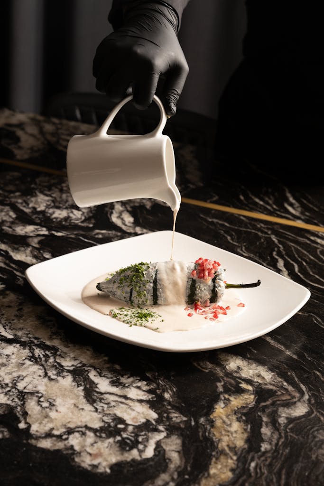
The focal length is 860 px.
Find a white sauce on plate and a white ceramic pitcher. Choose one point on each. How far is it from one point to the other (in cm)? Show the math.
White sauce on plate: pixel (166, 311), depth ≈ 92.2 cm
White ceramic pitcher: pixel (122, 164), depth ≈ 91.7 cm
Gap in the image plane ≈ 16.3 cm
Depth gap = 92.2 - 91.7 = 0.5 cm
Total distance = √(gap in the image plane² + depth gap²) = √(16.3² + 0.5²) = 16.3 cm
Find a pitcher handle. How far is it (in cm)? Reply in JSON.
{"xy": [121, 104], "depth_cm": 91.7}
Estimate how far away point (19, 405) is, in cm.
76.7
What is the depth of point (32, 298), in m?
0.941
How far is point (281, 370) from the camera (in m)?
0.840
